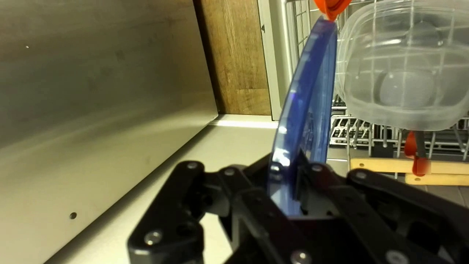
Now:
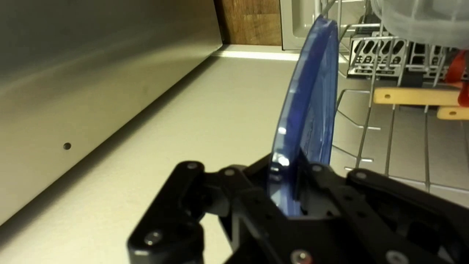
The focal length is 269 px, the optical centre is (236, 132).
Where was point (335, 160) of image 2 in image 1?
hidden
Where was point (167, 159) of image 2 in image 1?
hidden
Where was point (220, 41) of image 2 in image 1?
[216, 112]
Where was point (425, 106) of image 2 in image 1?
[394, 173]
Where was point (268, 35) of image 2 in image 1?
[258, 106]
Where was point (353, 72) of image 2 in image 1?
[333, 142]
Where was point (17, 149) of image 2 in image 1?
[29, 219]
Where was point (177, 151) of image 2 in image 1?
hidden
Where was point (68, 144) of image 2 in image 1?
[74, 214]
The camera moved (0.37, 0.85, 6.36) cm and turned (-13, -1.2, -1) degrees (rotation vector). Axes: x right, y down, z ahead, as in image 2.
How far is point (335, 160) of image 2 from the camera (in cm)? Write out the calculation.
In image 1: hidden, so can't triangulate
Estimated depth ≈ 36.2 cm
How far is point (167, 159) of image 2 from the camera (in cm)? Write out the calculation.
In image 1: hidden, so can't triangulate
Estimated depth ≈ 61.1 cm
